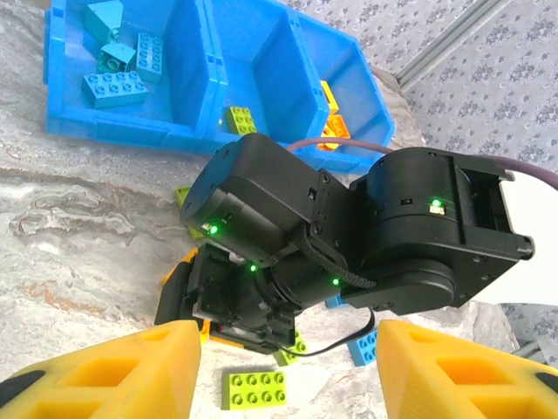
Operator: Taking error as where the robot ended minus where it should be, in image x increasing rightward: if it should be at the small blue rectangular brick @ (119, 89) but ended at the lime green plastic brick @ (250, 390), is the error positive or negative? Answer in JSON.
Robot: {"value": "positive"}
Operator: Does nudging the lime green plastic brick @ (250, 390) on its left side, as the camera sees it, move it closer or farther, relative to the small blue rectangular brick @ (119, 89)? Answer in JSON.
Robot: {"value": "farther"}
